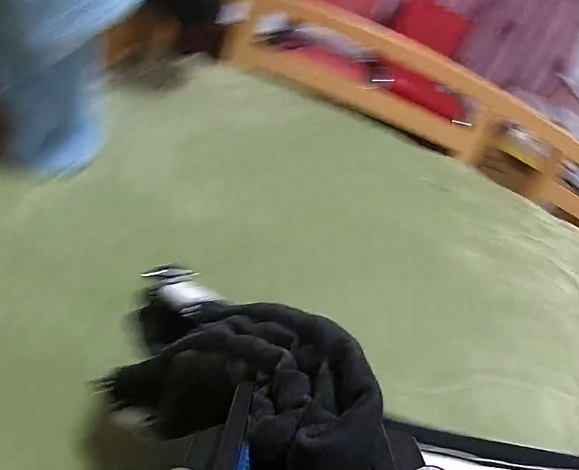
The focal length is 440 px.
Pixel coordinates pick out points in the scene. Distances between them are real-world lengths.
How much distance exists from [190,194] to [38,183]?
0.674 ft

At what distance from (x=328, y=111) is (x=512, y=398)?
787 millimetres

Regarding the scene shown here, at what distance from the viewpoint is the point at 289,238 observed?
1.897ft

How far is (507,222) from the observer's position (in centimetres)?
96.7

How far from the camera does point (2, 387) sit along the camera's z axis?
10.44 inches

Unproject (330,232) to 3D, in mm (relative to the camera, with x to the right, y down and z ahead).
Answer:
(58, -4, 629)

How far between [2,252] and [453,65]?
3.508 feet

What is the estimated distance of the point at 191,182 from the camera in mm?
606

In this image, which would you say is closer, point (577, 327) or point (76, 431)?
point (76, 431)

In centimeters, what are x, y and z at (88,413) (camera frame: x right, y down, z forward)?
(-15.1, 12.9, 28.2)

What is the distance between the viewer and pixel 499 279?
0.720 meters

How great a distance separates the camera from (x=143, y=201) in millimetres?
529

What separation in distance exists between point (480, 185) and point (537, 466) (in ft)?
2.795

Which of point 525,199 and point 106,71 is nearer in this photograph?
point 106,71

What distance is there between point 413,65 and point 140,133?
70.4 cm

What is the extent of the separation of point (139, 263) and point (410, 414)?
1.036ft

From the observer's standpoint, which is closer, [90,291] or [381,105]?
[90,291]

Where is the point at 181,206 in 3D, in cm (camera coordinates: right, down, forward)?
(-13.7, -3.8, 54.8)

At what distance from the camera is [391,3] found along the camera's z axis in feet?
6.842

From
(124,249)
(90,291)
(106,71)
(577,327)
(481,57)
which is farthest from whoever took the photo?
(481,57)

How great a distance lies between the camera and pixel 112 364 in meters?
0.326

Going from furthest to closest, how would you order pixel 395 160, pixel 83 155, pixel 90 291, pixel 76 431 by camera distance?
1. pixel 395 160
2. pixel 83 155
3. pixel 90 291
4. pixel 76 431

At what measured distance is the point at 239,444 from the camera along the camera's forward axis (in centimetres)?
8.4
